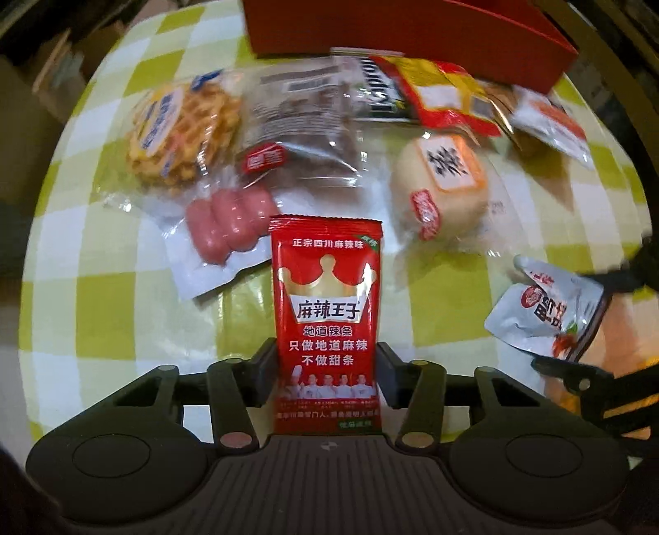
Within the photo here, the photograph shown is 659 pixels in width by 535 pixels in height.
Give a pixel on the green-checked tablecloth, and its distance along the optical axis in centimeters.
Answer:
(103, 309), 15.7 centimeters

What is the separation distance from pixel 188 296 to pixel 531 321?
7.62 inches

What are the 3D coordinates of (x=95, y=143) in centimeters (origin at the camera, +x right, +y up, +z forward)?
(-19.5, 11.2, 18.5)

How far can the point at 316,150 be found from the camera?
0.476ft

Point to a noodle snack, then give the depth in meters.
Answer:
(181,132), 0.150 meters

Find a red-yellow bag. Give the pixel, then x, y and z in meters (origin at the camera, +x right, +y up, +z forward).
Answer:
(445, 99), at (0.071, 0.108, 0.155)

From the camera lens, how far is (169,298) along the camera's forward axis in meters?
0.16

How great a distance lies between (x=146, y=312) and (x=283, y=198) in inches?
4.12

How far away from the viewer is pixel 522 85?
19.9 cm

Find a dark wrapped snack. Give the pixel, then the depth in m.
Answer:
(305, 124), 0.151 m

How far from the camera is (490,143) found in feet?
0.62

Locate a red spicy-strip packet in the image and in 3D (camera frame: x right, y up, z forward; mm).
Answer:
(328,288), at (0, -6, 139)

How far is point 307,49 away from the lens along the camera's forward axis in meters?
0.20

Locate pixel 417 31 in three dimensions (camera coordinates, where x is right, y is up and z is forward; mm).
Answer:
(67, 186, 170)

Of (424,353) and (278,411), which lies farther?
(424,353)

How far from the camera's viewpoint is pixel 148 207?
17.1 centimetres

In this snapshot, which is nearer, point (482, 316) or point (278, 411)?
point (278, 411)

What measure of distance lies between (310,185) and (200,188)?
6.3 cm

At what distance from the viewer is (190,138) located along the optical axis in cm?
14.9

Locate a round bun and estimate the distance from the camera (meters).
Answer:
(441,185), 0.137 meters

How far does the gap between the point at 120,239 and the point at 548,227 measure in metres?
0.29

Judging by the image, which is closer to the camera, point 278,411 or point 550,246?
point 278,411

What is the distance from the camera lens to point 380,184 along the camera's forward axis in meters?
0.18
